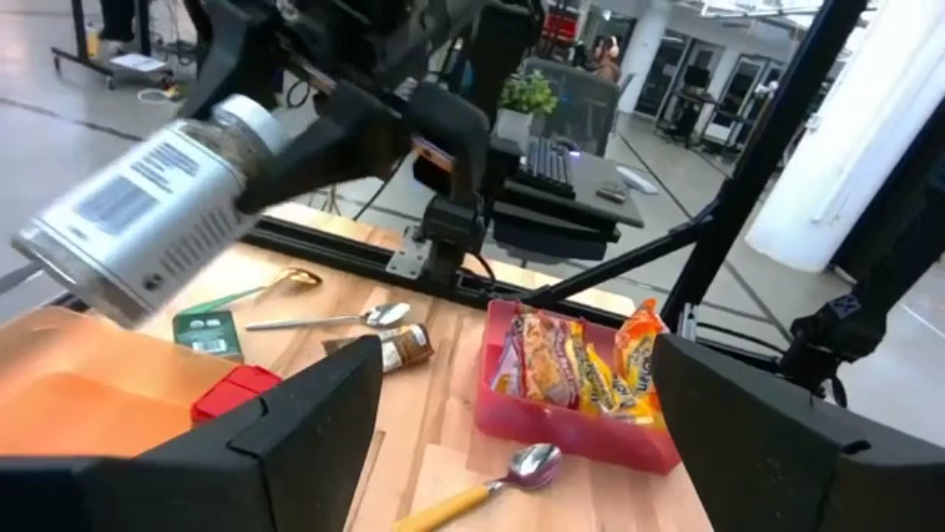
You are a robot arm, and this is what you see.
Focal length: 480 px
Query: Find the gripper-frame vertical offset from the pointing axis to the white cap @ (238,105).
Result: Up: 52 mm.
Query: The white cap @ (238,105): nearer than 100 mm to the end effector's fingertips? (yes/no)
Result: No.
